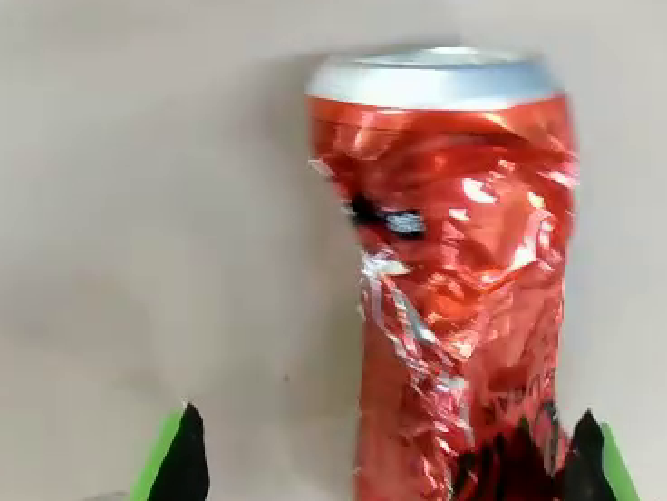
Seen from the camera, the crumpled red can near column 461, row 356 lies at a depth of 4.8 in.
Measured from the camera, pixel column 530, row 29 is 6.0 in away.
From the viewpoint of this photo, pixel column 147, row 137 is 5.8 in away.
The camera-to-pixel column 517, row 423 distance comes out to 5.1 in.
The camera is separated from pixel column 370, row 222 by 4.7 in.
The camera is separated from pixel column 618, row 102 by 6.3 in.
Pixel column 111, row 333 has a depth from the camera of 6.1 in.
